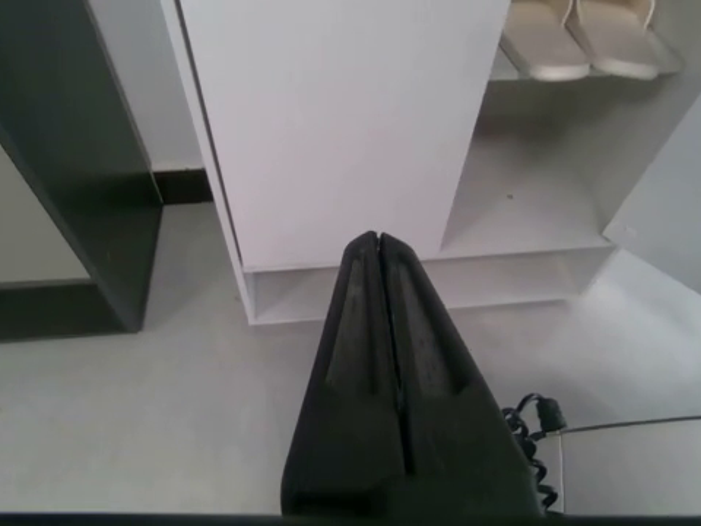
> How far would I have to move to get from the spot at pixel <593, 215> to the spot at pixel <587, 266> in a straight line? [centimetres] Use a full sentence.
The spot at pixel <593, 215> and the spot at pixel <587, 266> are 7.5cm apart.
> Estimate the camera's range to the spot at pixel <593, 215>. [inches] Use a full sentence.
From where the picture was taken, the spot at pixel <593, 215> is about 21.7in away.
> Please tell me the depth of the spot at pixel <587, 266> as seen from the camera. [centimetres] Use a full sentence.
The spot at pixel <587, 266> is at a depth of 59.6cm.
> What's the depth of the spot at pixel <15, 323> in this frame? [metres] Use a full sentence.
The spot at pixel <15, 323> lies at roughly 0.539m from the camera.
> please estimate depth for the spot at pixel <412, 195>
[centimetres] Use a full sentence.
Measured from the camera, the spot at pixel <412, 195> is 44.6cm away.
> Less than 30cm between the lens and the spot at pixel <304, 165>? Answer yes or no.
No.
